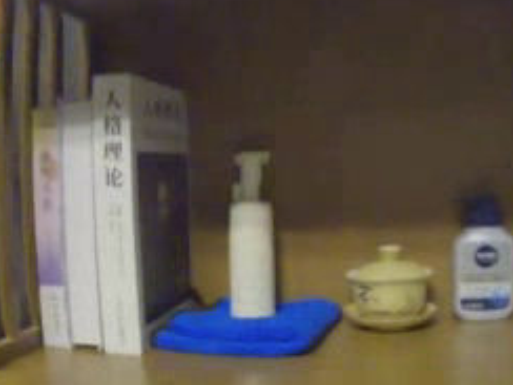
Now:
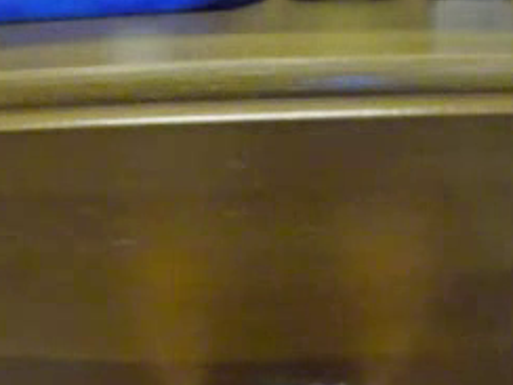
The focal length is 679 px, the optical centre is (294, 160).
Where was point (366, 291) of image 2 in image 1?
out of view
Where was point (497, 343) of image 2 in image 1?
out of view
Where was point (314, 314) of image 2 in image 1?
out of view
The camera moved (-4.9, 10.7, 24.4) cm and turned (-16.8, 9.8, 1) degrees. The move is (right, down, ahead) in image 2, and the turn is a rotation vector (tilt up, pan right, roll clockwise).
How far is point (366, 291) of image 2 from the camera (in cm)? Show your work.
Match in image 1: out of view, so can't triangulate
Depth by eye ≈ 15.2 cm
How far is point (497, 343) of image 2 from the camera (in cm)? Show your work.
Match in image 1: out of view, so can't triangulate
Depth by eye ≈ 15.7 cm
